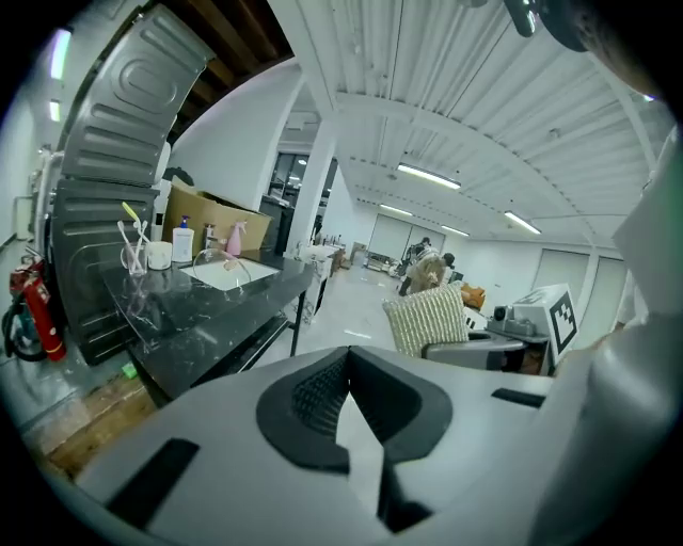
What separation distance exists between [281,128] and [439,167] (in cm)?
284.4

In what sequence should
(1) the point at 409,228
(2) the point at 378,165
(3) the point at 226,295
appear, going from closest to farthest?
(3) the point at 226,295 < (2) the point at 378,165 < (1) the point at 409,228

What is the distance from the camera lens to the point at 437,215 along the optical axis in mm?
4481

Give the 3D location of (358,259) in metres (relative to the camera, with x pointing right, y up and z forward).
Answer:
(0.443, 0.268, 5.109)

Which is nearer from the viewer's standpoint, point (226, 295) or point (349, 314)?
point (226, 295)

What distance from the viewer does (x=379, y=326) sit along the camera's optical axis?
2.292 metres

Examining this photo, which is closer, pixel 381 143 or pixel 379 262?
pixel 381 143

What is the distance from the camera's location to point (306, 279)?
105.2cm

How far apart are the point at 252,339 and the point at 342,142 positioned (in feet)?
11.453

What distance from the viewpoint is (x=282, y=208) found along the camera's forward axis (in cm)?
192.5

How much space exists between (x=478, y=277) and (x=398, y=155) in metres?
4.776

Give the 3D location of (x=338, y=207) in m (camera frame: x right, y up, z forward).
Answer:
(-0.170, 1.946, 4.967)

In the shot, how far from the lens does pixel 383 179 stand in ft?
12.567

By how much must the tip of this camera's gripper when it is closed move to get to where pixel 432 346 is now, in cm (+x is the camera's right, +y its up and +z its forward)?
(7.9, -2.3, 2.7)

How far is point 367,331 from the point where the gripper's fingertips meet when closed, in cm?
217.4

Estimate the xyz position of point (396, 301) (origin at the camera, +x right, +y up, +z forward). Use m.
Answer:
(0.058, -0.037, 0.172)

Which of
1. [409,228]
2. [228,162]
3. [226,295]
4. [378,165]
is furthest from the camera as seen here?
[409,228]

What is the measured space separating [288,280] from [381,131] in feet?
9.048

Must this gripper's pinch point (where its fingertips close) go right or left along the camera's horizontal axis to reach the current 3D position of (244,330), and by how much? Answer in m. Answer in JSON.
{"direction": "left", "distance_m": 0.339}

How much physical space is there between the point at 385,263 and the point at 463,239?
2920 millimetres

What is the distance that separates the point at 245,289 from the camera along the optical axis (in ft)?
1.680

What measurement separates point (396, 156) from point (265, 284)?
3.341 m

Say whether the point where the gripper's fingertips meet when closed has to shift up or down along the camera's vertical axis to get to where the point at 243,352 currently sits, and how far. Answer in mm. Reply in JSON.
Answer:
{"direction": "down", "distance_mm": 424}

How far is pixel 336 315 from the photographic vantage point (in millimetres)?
2306

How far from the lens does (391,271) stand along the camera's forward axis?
16.728ft

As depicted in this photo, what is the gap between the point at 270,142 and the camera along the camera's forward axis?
1.149 meters
